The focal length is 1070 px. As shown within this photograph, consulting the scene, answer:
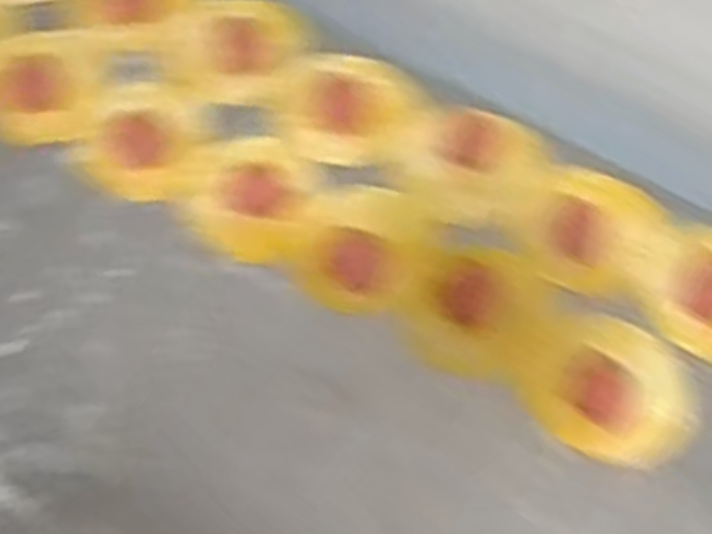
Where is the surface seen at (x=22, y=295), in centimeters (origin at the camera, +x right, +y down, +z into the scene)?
(-19.9, 1.7, 61.8)

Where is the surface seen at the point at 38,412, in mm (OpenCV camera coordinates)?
(-181, 83, 590)

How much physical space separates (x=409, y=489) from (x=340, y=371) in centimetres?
7.7

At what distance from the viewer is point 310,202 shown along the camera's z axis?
25.94 inches

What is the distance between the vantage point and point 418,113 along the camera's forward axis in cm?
68.1

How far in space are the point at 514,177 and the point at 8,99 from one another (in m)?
0.327

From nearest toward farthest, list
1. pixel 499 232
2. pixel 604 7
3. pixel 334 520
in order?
1. pixel 334 520
2. pixel 499 232
3. pixel 604 7

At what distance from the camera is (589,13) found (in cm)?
115.5

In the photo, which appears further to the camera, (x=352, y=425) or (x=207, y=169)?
(x=207, y=169)

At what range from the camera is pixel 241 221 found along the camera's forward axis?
2.134 ft

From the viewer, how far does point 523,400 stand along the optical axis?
23.66 inches

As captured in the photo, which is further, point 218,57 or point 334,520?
point 218,57

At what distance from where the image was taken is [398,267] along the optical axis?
2.101ft

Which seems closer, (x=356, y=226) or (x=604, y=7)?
(x=356, y=226)

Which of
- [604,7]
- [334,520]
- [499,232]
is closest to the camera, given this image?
[334,520]

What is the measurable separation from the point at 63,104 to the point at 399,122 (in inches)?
8.59

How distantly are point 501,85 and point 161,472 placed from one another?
0.761 meters

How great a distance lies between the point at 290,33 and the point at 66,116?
0.158 m

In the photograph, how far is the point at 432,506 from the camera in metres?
0.581

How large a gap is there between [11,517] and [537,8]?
832 mm

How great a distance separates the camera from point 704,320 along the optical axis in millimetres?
632

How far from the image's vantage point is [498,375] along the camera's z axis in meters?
0.609

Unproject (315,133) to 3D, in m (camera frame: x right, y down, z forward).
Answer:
(-0.027, -0.084, 0.676)
